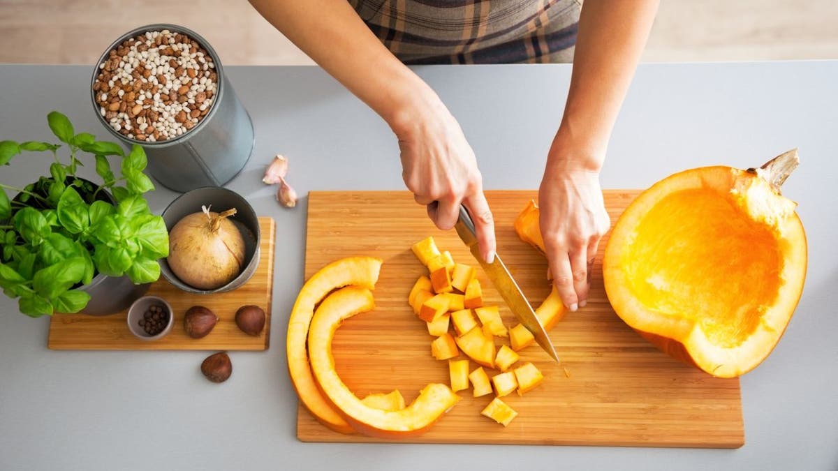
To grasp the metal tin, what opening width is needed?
11 centimetres
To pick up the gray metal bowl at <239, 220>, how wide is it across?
11 centimetres
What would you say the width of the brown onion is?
8 centimetres
